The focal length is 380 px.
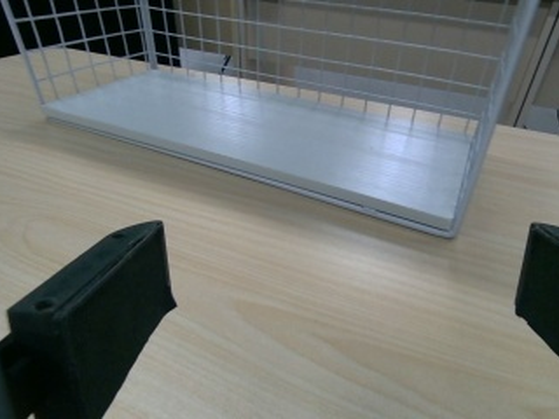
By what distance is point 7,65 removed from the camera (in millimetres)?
541

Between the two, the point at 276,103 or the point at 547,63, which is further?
the point at 547,63

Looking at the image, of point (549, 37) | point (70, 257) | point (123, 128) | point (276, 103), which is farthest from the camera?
point (549, 37)

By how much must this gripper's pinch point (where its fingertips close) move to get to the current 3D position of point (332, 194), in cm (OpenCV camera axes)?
(2.2, -1.7, 16.2)

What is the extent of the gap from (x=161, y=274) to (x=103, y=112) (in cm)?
34.7

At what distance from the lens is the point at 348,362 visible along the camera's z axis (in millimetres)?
175

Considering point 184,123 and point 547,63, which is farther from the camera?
point 547,63

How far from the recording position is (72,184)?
0.299 meters

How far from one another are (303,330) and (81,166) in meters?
0.237

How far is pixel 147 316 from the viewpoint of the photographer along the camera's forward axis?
3.35 inches

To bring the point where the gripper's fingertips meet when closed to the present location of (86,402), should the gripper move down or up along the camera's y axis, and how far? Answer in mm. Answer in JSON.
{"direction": "down", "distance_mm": 25}

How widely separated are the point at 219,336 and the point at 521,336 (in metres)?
0.153

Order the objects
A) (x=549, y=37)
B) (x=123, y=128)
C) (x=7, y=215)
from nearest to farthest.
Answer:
(x=7, y=215) → (x=123, y=128) → (x=549, y=37)

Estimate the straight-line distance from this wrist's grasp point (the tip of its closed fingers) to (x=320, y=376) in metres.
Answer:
0.090

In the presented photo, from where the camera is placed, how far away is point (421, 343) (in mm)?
183

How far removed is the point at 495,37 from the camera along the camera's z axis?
4.159 feet

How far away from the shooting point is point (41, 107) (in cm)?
38.8

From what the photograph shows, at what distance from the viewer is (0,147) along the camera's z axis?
1.138ft

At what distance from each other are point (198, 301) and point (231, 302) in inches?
0.69

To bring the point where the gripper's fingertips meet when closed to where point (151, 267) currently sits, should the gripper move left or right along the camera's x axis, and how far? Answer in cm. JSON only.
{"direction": "left", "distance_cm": 4.5}

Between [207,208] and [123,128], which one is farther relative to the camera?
[123,128]

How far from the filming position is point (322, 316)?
19.7 centimetres

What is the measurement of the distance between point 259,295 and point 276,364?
42 mm

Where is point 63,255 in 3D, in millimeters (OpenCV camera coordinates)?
(-127, 28, 234)

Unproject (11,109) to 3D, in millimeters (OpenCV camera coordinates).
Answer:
(-280, -106, 417)

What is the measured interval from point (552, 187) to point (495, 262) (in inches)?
5.17

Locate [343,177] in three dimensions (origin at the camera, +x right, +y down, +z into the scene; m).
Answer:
(0.050, -0.025, 0.295)
